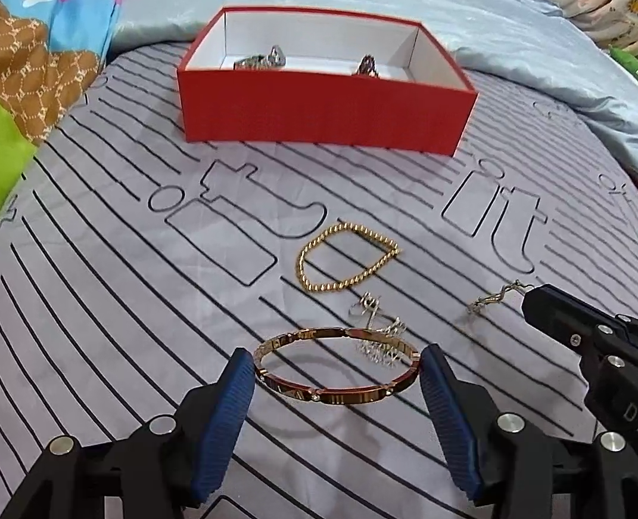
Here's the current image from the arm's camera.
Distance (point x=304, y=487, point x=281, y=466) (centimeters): 1.4
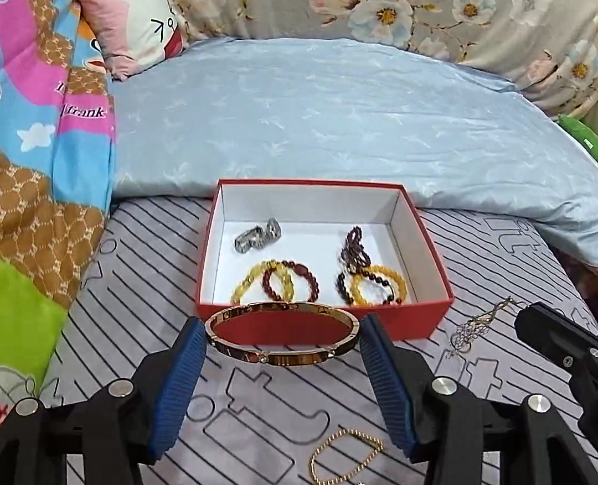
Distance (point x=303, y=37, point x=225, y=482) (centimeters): 118.8
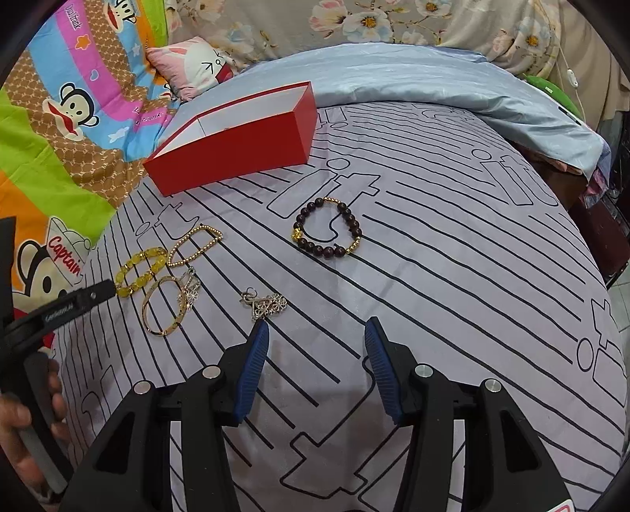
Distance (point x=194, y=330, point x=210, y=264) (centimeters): 6.2
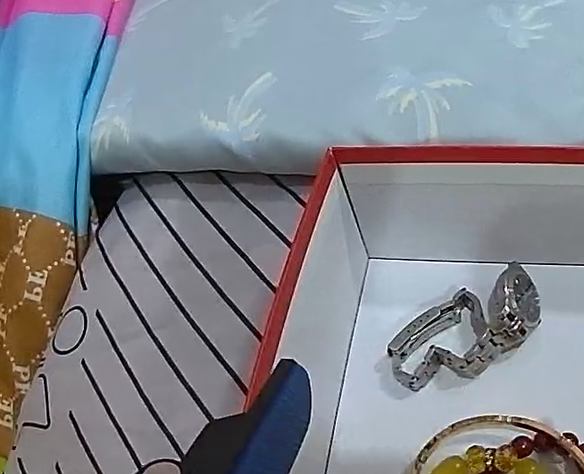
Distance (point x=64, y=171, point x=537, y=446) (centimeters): 26.6
